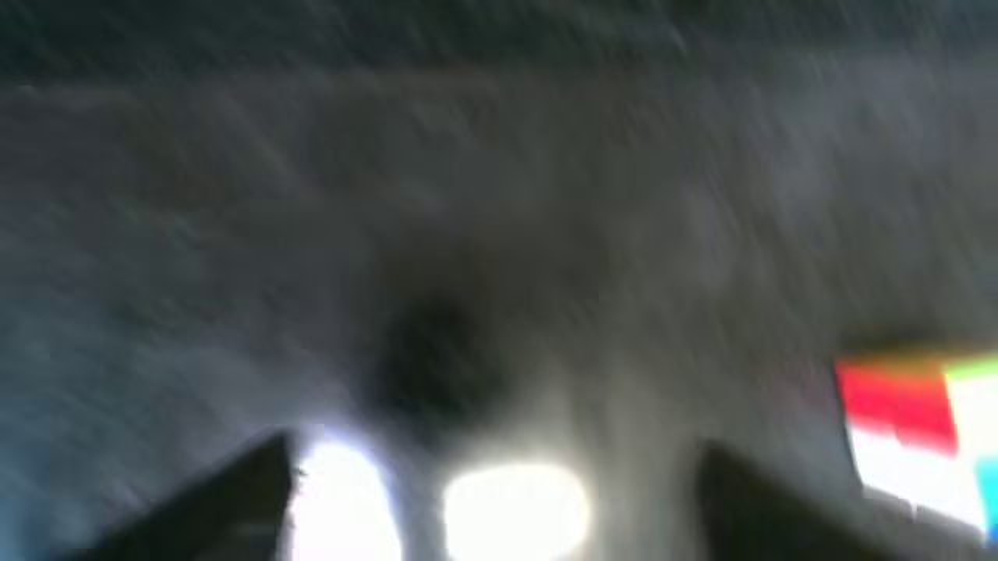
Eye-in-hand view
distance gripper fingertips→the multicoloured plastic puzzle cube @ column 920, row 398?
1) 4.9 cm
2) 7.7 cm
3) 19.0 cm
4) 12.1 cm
3) 19.0 cm
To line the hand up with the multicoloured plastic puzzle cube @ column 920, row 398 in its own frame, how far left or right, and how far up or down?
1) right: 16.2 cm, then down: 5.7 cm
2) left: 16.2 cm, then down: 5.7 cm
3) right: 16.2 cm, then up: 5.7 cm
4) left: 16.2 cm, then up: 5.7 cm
1) right: 16.2 cm, then down: 5.7 cm
